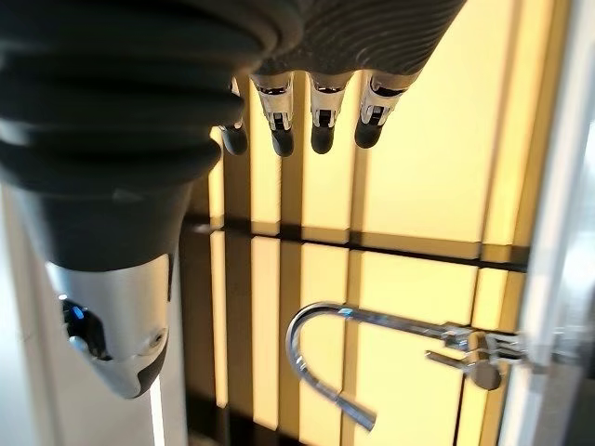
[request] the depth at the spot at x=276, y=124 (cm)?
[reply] Around 16.1 centimeters
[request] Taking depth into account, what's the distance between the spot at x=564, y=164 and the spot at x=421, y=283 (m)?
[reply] Around 0.311 meters
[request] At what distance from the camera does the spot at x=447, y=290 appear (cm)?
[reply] Around 59.4 centimeters
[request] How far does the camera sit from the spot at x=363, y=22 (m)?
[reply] Around 0.067 meters
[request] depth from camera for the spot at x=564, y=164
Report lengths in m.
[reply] Around 0.382 meters
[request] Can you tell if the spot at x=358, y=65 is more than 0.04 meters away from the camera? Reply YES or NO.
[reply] YES
